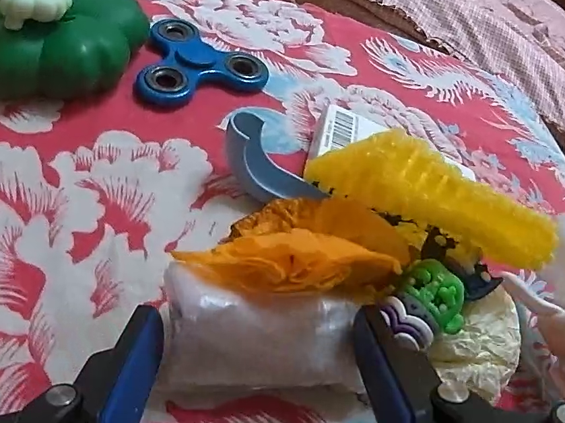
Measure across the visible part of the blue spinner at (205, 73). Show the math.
Actual span ≈ 5.4 cm
Edge pixels: (159, 60), (260, 90)
Span in the image = √((260 − 159)² + (90 − 60)²) = 105 px
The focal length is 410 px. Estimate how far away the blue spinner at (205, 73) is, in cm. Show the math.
Distance from the camera = focal length × actual span / span in the image = 410 × 5.4 / 105 = 21.1 cm
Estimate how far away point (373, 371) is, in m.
0.09
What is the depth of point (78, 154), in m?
0.16
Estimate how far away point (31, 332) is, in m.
0.11
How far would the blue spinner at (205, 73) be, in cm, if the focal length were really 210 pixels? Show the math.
Distance from the camera = focal length × actual span / span in the image = 210 × 5.4 / 105 = 10.8 cm
